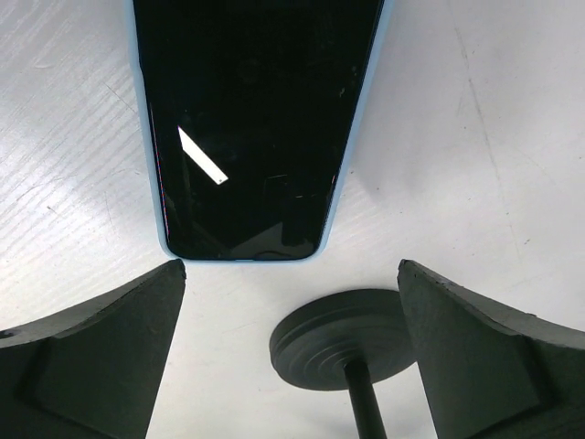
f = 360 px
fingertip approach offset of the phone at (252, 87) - 32 millimeters
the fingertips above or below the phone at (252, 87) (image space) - below
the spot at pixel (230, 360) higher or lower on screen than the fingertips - lower
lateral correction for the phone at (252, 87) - left
